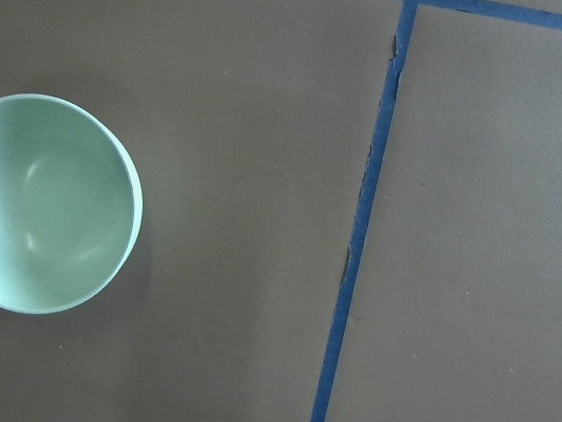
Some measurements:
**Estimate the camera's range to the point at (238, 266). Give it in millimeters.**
350 millimeters

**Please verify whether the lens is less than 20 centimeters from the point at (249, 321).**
no

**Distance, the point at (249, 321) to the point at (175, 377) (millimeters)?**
69 millimeters

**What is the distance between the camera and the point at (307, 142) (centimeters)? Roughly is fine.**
34 centimeters

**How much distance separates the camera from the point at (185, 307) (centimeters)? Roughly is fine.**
36 centimeters

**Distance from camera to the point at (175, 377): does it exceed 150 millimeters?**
yes

